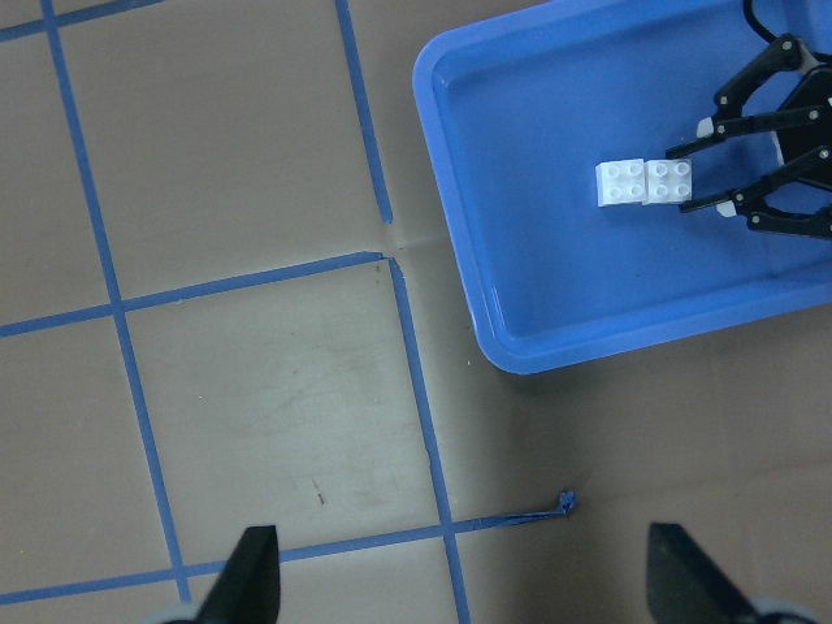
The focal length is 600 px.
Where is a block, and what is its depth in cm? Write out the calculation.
Pixel: (619, 178)
Endpoints: (597, 184), (644, 180)
Size in the image = sqrt((644 - 597)^2 + (184 - 180)^2) = 47 px
True size: about 3.5 cm
Distance from the camera = focal length * true size / size in the image = 600 * 3.5 / 47 = 44.7 cm
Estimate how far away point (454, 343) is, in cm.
50.0
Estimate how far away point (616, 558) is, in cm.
50.7
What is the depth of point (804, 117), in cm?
37.9
